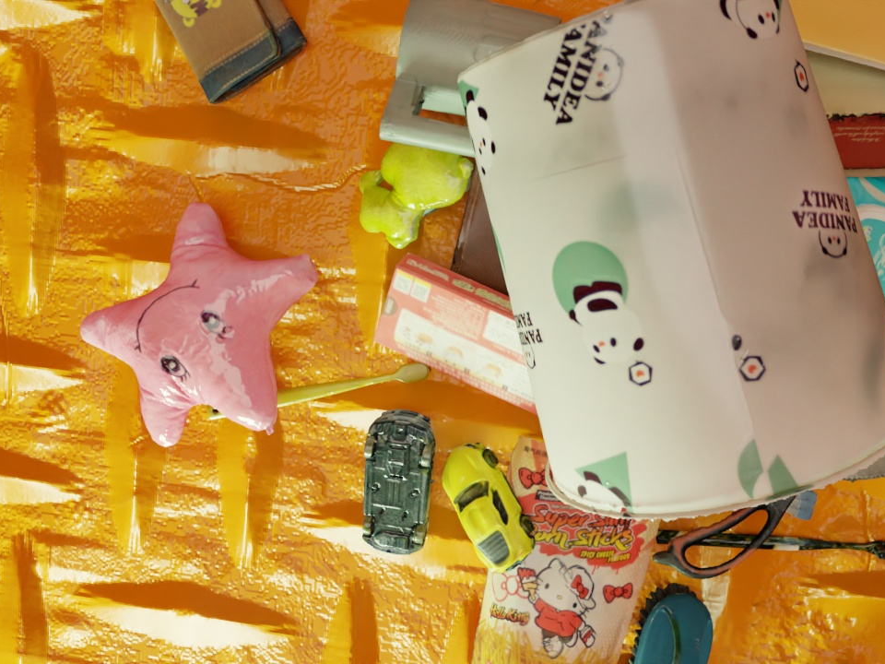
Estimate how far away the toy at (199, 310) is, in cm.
65.4
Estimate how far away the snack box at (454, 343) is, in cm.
64.2
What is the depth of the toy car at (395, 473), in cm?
67.5
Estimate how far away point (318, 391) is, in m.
0.68
